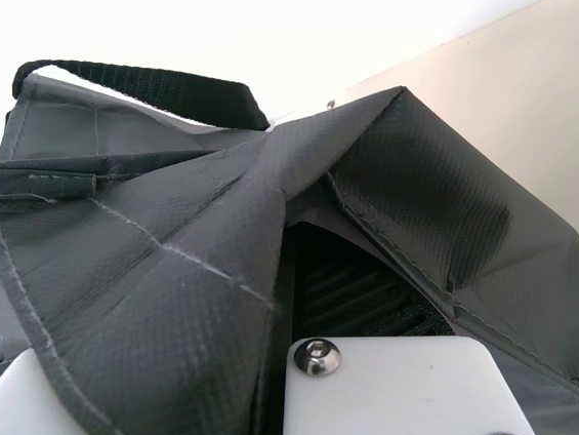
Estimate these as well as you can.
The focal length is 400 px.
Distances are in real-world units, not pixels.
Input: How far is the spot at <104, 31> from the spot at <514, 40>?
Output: 513mm
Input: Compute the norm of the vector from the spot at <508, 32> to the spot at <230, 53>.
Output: 352mm
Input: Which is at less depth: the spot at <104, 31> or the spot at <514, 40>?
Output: The spot at <514, 40>
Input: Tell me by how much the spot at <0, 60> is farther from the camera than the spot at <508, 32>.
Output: 254mm
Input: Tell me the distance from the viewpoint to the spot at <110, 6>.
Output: 494mm
